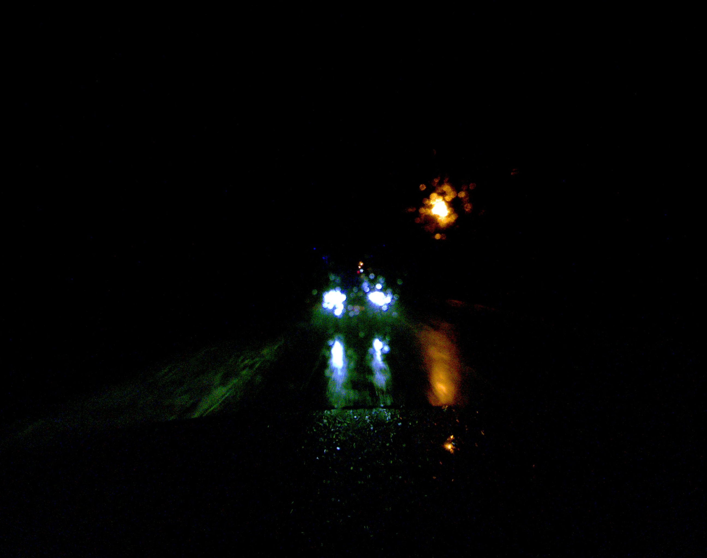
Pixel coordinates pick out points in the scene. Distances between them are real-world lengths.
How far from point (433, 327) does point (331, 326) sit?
342 cm

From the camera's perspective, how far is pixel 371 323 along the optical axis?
28.7 ft

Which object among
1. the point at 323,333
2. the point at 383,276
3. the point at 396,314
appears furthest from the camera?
the point at 383,276

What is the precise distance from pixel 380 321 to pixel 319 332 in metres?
2.43

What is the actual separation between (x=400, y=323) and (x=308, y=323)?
11.3ft

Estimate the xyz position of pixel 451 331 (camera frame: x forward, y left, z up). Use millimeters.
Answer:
(7434, -2893, -1491)

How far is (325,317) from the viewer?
10.8m

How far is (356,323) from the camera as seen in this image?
326 inches

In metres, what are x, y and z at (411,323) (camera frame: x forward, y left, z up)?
(8.77, -2.00, -1.46)

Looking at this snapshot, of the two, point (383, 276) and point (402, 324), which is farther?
point (383, 276)

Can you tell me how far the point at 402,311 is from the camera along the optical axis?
38.7 feet

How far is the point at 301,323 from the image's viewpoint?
911cm

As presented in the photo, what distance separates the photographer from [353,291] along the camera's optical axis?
8492 millimetres

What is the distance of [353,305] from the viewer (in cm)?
872

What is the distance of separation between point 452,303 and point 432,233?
26.1 feet

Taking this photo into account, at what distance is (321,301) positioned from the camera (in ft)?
59.3

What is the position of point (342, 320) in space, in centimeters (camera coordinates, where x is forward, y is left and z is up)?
(966, 48, -152)

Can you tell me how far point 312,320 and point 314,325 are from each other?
93 centimetres

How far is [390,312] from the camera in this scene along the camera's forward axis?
1143 cm

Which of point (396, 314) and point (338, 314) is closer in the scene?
point (338, 314)

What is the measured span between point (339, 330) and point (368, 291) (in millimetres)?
2081

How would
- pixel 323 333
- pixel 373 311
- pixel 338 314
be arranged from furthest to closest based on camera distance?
1. pixel 373 311
2. pixel 338 314
3. pixel 323 333
